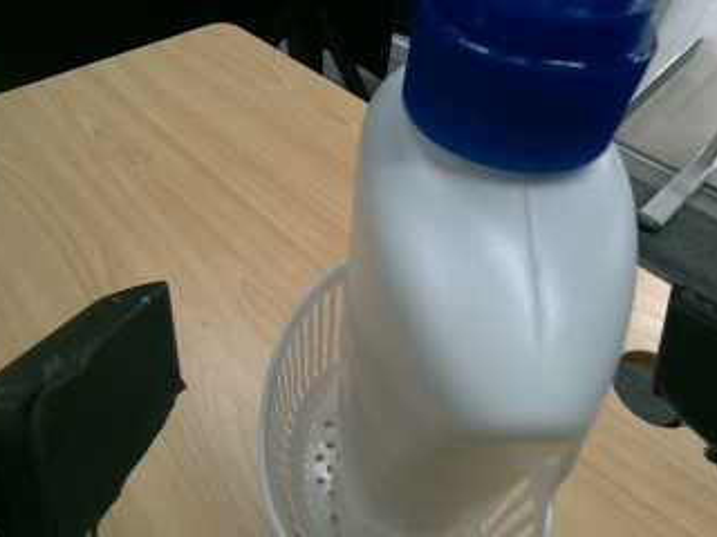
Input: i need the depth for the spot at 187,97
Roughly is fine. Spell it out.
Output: Forty-five centimetres.
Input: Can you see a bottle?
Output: Yes.
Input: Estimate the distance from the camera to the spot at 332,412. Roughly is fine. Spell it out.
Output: Twenty-six centimetres.
